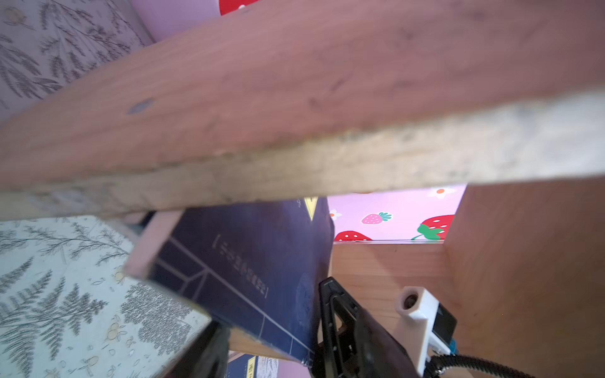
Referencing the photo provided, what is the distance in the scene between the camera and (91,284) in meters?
0.229

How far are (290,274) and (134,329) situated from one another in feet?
0.886

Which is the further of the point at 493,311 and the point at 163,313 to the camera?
the point at 163,313

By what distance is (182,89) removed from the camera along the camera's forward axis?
7.5cm

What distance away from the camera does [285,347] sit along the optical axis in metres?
0.120

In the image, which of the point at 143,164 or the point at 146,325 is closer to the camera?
the point at 143,164

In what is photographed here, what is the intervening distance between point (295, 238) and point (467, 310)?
32.8 centimetres

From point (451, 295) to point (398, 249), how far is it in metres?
0.100

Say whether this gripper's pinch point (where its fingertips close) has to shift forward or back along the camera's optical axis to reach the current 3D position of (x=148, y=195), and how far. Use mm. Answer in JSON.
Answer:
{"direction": "back", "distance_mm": 41}

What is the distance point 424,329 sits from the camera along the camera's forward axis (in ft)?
0.656

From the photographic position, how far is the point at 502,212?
0.215 meters

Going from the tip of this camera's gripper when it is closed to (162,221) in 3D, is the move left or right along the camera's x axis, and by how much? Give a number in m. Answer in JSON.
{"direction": "left", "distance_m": 0.033}

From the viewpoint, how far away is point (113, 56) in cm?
26.6

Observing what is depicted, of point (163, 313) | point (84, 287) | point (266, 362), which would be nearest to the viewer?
point (84, 287)

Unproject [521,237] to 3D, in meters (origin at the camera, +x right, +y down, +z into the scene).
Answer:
(0.205, 0.032, 0.190)

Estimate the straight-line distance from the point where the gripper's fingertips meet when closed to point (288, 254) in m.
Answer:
0.034

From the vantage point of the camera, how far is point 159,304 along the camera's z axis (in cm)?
30.1

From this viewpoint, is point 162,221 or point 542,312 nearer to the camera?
point 162,221

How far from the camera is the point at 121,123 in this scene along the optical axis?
0.071 m

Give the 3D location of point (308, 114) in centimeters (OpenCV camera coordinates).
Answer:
(0.3, -1.5, 4.1)

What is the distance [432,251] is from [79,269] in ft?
1.652

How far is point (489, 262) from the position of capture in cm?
24.3

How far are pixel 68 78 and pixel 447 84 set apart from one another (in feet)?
1.098

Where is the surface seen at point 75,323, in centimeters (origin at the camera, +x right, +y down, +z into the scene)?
(-22.1, 11.7, 21.4)

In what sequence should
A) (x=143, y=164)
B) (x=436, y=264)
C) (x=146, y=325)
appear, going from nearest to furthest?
(x=143, y=164) → (x=146, y=325) → (x=436, y=264)

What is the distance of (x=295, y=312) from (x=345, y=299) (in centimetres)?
6.9

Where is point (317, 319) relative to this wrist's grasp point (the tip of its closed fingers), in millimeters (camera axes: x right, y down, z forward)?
(22, 47, 91)
